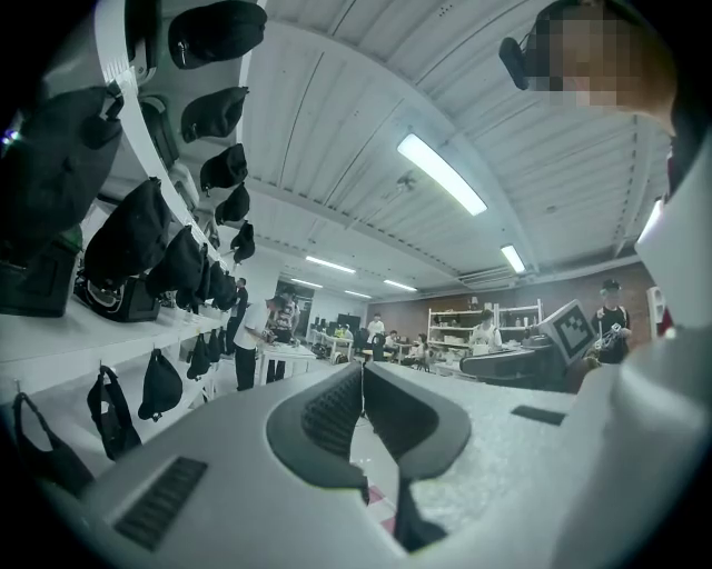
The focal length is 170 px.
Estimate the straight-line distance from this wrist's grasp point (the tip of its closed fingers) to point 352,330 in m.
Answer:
4.564

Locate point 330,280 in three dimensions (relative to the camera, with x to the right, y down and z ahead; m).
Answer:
(-0.735, 0.015, 4.539)

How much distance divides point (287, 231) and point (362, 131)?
255.7 cm

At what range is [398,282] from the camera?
4.628m

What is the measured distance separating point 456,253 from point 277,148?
3547 mm

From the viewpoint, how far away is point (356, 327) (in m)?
4.522

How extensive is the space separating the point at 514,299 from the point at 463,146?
3.736m

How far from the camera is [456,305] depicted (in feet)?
13.828

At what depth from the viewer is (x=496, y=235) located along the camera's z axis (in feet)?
7.583

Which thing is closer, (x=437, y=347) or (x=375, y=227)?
(x=375, y=227)

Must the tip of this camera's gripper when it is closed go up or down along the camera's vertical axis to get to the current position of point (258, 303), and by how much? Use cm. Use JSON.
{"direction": "down", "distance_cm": 24.0}

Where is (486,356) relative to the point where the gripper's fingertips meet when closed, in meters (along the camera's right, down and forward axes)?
(0.166, 0.050, 0.073)

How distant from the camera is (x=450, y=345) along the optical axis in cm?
397.4

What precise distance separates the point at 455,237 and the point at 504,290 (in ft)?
7.271

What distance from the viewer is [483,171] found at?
1.222 meters

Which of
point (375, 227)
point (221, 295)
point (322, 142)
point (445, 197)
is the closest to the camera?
point (221, 295)

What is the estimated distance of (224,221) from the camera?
2.317 feet

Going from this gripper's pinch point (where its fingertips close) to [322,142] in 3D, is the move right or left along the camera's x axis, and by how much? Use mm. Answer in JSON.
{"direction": "left", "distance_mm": 380}

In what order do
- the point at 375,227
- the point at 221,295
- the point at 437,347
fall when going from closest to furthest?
the point at 221,295 < the point at 375,227 < the point at 437,347

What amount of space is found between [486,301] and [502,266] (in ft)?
3.181

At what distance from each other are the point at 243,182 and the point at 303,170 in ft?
4.433

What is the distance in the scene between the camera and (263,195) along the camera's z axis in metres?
2.023

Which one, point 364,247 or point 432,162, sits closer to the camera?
point 432,162

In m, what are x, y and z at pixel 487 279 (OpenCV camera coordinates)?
(3.168, -0.013, 3.508)

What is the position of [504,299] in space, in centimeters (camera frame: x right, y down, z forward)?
(349.2, 46.6, 324.8)

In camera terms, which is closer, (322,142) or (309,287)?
(322,142)

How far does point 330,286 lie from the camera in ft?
14.914
